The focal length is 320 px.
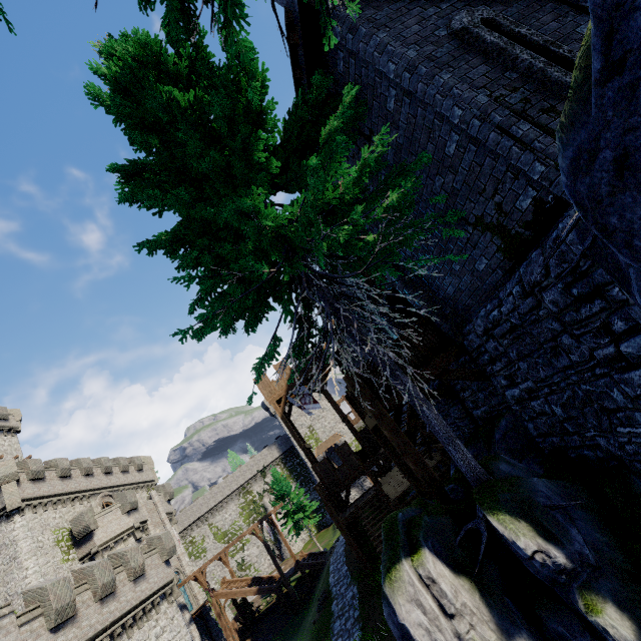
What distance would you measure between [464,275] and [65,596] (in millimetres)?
23435

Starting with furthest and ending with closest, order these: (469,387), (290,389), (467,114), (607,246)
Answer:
(290,389) > (469,387) > (467,114) > (607,246)

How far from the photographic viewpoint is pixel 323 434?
184 ft

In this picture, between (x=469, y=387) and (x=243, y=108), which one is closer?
(x=243, y=108)

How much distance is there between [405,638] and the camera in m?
4.29

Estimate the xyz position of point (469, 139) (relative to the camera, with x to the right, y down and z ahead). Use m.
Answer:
(2.33, -2.83, 5.01)

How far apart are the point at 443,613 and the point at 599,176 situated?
5396 mm

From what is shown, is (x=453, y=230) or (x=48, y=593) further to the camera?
(x=48, y=593)

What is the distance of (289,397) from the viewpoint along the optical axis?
26.0 meters

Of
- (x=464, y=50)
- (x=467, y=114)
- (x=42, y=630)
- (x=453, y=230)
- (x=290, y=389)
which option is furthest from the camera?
(x=290, y=389)

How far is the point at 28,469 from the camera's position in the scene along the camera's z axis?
1094 inches

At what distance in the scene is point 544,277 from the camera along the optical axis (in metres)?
4.85

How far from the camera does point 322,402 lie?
58219mm

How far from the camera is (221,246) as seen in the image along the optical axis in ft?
15.0

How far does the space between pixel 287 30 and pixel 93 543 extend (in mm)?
38745

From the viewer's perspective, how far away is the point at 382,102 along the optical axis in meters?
6.11

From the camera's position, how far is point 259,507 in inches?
2167

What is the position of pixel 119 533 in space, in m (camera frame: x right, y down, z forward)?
(-18.27, 19.36, 29.16)

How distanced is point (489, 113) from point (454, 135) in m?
0.65

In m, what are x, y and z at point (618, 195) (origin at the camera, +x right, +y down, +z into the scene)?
(1.23, -0.51, 1.32)

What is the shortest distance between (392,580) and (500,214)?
19.4 ft

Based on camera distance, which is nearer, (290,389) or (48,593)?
(48,593)

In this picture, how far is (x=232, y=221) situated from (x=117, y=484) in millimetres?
44349
